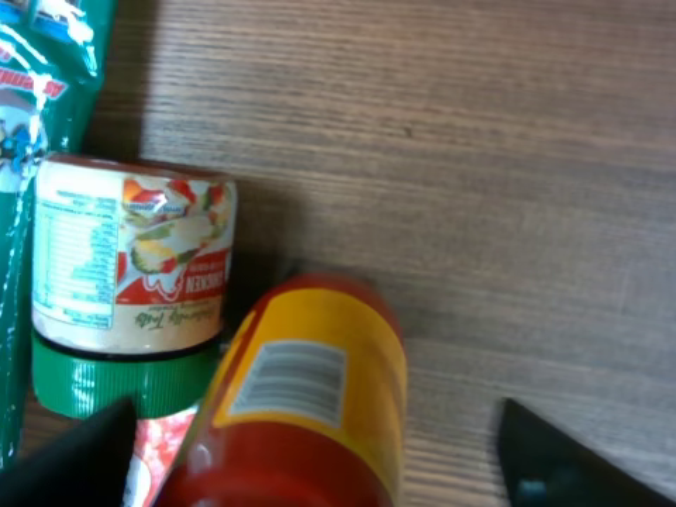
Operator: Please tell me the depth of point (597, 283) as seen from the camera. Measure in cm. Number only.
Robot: 19.1
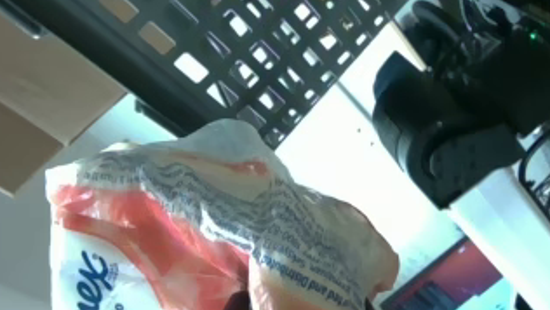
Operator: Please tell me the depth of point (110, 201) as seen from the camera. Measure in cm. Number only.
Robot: 9.7
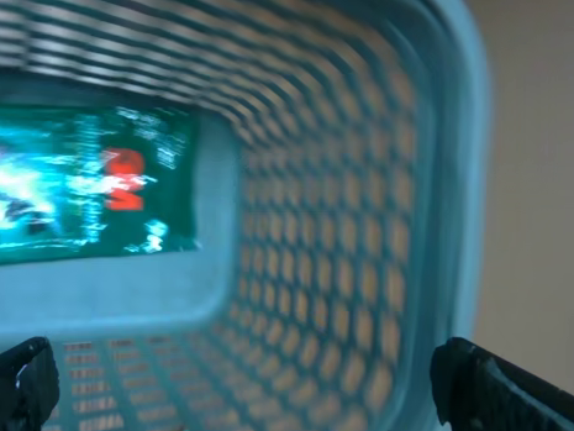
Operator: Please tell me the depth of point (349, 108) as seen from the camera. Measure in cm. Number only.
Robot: 27.3
